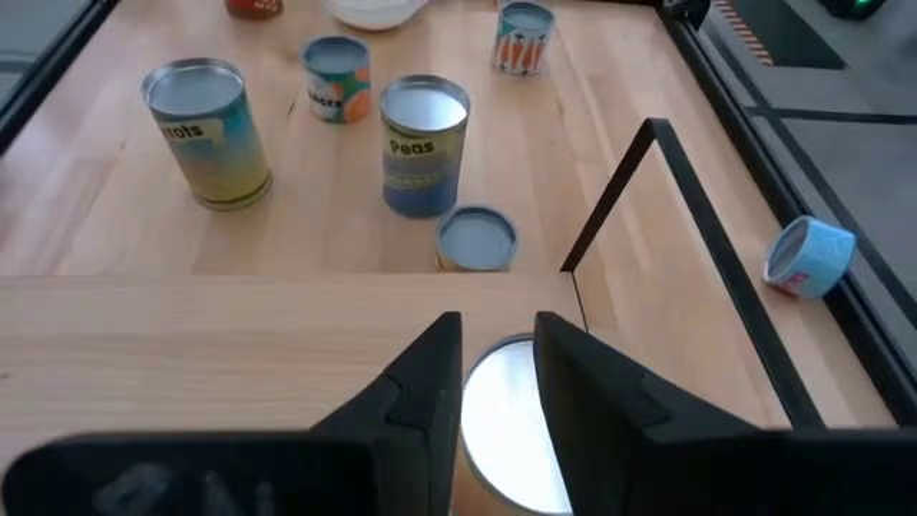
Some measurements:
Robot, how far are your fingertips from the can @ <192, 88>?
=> about 13.0 inches
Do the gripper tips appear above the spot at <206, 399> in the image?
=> yes
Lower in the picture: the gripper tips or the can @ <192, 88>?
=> the gripper tips
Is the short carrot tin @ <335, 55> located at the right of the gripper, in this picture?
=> no
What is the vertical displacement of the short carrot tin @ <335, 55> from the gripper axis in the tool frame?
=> 3.1 inches up
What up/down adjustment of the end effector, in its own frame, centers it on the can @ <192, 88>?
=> 2.0 inches up
